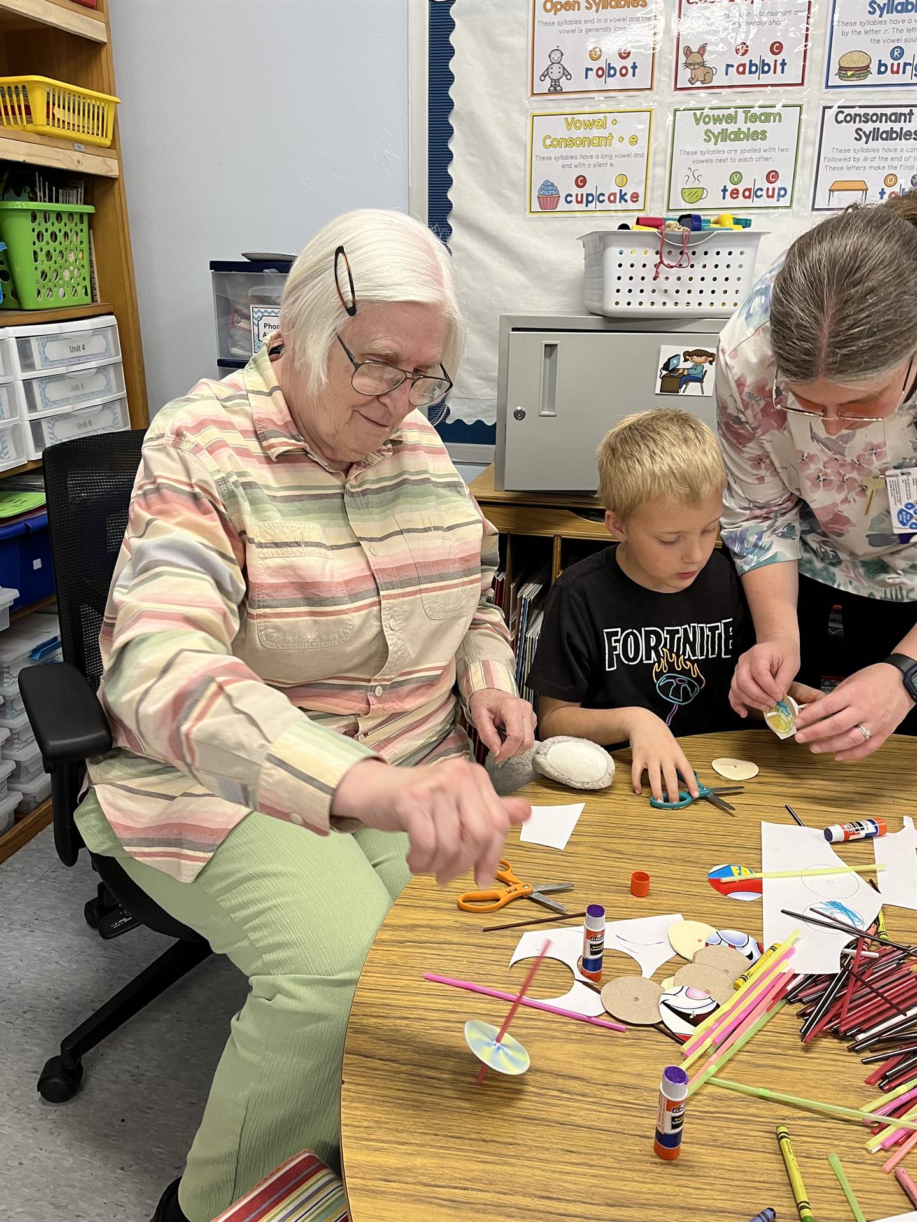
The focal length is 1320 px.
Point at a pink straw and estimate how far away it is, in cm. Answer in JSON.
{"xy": [523, 1001], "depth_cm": 91.3}
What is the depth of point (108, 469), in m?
1.380
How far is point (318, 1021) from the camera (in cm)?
104.8
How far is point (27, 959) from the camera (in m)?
1.737
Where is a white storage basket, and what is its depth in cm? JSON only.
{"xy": [672, 286], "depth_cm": 185.3}
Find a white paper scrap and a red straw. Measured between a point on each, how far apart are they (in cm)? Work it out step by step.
White paper scrap: pixel (810, 896), depth ≈ 102.1 cm
Red straw: pixel (518, 1004), depth ≈ 90.2 cm
Difference in the image plane ≈ 23.7 cm
Depth difference = 102.1 − 90.2 = 11.9 cm
Straight-line distance = √(difference in the image plane² + depth difference²) = √(23.7² + 11.9²) = 26.5 cm
